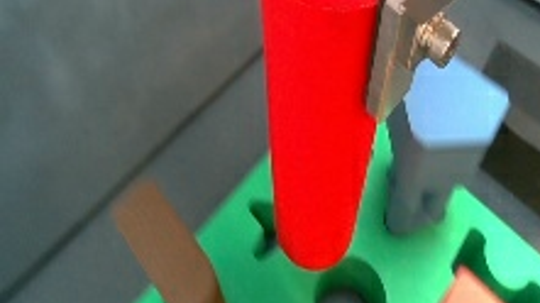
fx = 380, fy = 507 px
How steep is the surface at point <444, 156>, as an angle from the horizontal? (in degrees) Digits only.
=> 88
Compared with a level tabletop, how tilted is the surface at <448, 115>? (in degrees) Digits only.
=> 1
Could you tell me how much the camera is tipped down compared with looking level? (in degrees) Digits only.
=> 57
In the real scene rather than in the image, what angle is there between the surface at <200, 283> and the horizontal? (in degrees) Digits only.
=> 0
